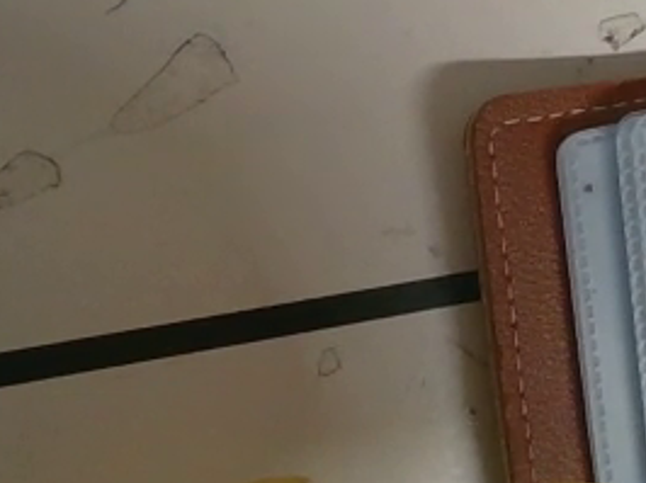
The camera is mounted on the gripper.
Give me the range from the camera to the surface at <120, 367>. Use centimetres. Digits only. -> 11.6
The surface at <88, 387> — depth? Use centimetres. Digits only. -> 11.6
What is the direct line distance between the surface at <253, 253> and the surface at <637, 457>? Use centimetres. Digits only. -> 5.4
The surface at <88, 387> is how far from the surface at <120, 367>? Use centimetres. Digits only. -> 0.4
